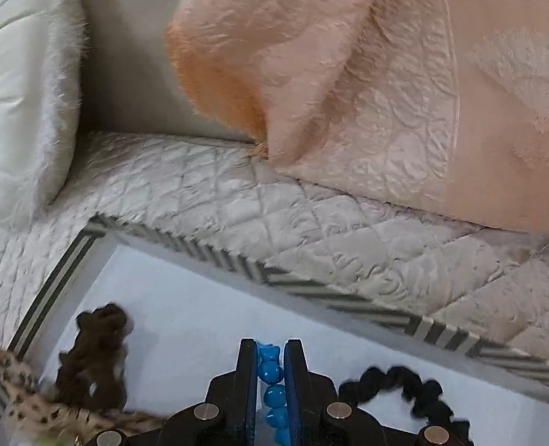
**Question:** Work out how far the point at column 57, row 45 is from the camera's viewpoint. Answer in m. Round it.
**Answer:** ~0.22 m

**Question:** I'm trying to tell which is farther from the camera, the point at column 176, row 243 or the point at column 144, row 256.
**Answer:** the point at column 144, row 256

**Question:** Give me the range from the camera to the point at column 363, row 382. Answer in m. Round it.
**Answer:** ~0.12 m

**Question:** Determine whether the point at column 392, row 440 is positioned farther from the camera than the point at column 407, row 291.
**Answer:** nope

